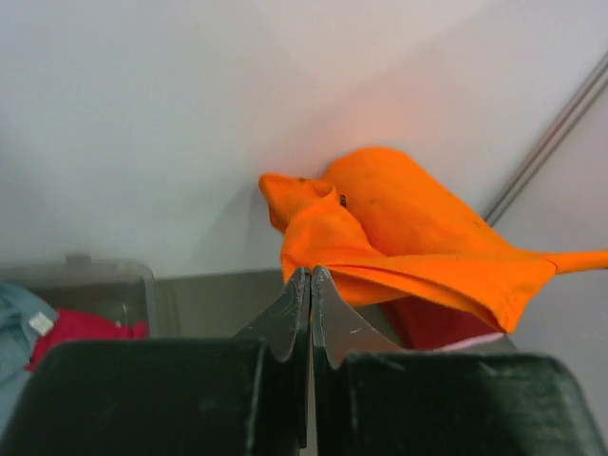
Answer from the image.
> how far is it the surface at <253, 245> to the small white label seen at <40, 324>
About 35.8 cm apart.
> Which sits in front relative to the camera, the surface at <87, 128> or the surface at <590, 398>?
The surface at <87, 128> is the nearer one.
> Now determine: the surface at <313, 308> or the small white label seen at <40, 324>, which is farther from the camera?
I'd go with the small white label seen at <40, 324>.
